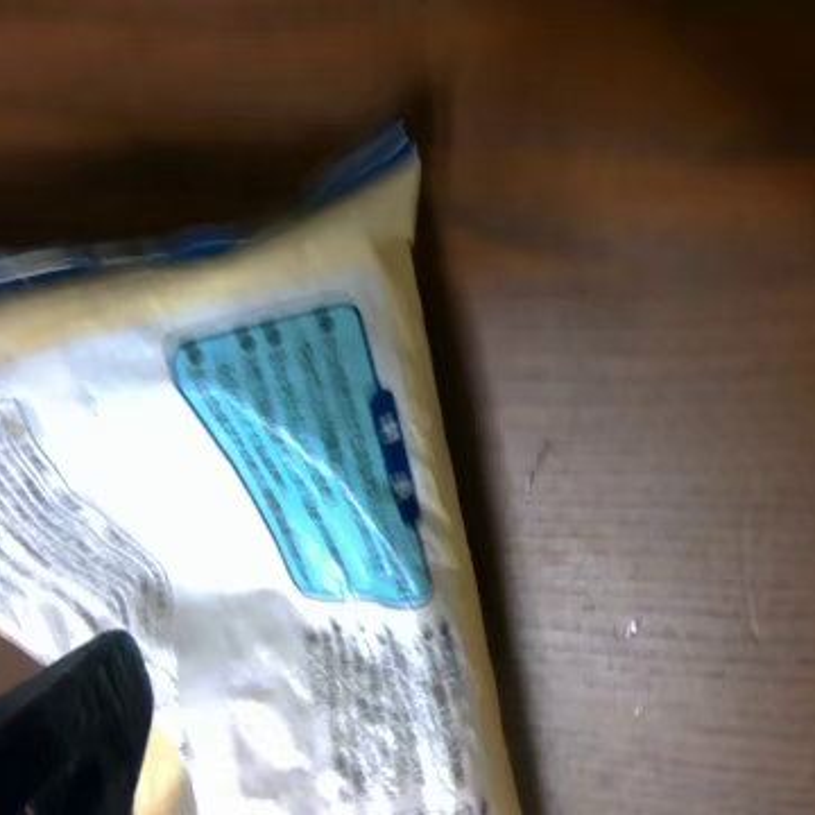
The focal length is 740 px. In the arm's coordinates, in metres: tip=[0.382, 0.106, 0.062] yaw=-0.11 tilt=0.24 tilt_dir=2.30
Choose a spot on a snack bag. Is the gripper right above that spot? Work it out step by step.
Snack bag: at (130, 426)
Going straight down, the gripper lands at: (557, 478)
Offset right in the image: about -0.081 m
Offset up in the image: about 0.016 m
Image right, in the arm's axes = (cos(yaw), sin(yaw)) = (cos(-0.11), sin(-0.11)) = (0.994, -0.110)
Image up, in the arm's axes = (-sin(yaw), cos(yaw)) = (0.110, 0.994)
Move = offset right * image right + offset up * image up = -0.081 * (0.994, -0.110) + 0.016 * (0.110, 0.994) = (-0.079, 0.025) m
Target = tip + move = (0.382, 0.106) + (-0.079, 0.025) = (0.303, 0.131) m
Distance to move = sqrt((-0.079)^2 + 0.025^2) = 0.083 m
Lined up (within 0.02 m)? 0.083 >= 0.02, so no
